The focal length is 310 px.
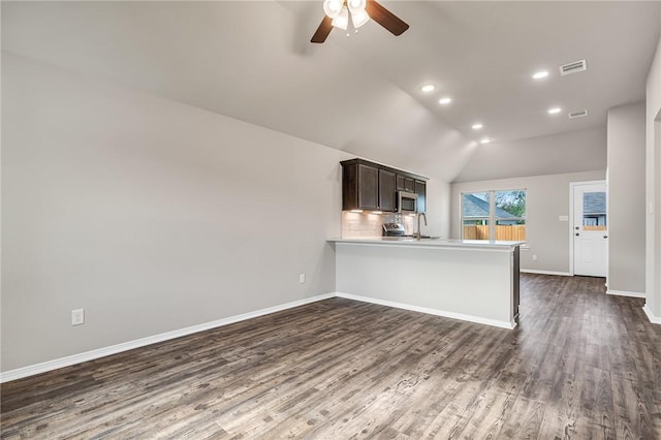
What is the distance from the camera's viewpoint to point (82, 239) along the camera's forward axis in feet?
8.89

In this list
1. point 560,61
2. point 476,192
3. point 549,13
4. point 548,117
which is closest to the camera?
point 549,13

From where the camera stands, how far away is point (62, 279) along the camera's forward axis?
2605 millimetres

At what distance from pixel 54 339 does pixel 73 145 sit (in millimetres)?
1623

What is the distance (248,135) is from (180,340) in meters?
2.47

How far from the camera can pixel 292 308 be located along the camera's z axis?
14.6 feet

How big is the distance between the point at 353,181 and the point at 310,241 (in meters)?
1.28

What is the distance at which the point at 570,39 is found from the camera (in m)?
3.22

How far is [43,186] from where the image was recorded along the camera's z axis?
2529 millimetres

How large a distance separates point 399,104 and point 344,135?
38.1 inches

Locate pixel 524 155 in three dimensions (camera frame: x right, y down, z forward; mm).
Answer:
(4551, -1517, 7352)

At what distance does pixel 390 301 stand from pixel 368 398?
8.20 feet

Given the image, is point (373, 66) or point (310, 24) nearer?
point (310, 24)

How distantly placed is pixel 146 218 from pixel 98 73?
1.34m

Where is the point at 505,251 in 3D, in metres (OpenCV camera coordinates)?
(1.96, 0.35, 3.51)

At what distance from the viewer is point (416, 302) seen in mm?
4266

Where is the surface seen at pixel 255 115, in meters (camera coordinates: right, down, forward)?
(-0.93, -1.30, 3.89)

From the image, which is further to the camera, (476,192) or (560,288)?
(476,192)

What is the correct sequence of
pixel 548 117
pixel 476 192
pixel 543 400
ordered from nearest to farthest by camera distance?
pixel 543 400, pixel 548 117, pixel 476 192

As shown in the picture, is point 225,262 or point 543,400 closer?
point 543,400

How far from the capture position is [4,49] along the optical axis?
2.35m

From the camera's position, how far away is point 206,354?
2852mm

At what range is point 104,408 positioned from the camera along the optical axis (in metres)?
2.02
